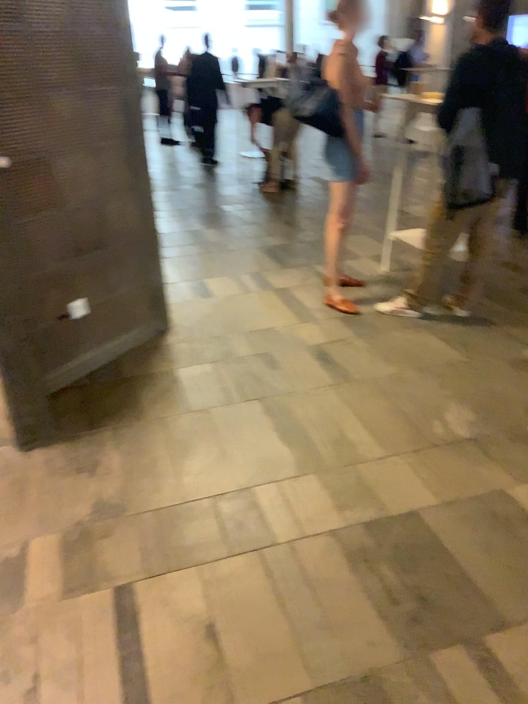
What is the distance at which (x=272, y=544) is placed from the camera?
6.35 ft

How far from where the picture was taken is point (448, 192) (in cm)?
309

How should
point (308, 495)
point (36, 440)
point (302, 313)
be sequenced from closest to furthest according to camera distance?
point (308, 495) → point (36, 440) → point (302, 313)

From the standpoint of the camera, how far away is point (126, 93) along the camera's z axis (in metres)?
2.89

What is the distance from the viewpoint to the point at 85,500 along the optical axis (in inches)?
85.3

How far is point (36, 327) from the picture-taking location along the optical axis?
248 cm

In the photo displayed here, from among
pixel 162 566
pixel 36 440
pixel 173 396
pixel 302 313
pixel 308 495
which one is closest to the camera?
pixel 162 566

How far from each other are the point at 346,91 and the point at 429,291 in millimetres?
1257

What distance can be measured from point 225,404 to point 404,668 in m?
1.45

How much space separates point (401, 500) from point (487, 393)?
91cm

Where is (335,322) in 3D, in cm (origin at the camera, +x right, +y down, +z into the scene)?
(44, -14, 357)

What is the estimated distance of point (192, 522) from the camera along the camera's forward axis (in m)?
2.04

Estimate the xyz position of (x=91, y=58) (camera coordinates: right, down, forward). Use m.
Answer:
(-0.79, -1.31, 2.68)

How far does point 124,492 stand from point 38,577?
439 millimetres

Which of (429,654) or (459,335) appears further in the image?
(459,335)

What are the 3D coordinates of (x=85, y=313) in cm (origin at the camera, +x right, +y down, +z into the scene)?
(-90, -16, 297)

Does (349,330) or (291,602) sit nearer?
(291,602)

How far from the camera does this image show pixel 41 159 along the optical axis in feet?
8.37

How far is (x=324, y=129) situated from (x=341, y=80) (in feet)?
1.06

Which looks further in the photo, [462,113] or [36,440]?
[462,113]

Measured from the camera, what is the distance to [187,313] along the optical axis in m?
3.77

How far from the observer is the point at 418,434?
247cm

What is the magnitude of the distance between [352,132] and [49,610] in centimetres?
291
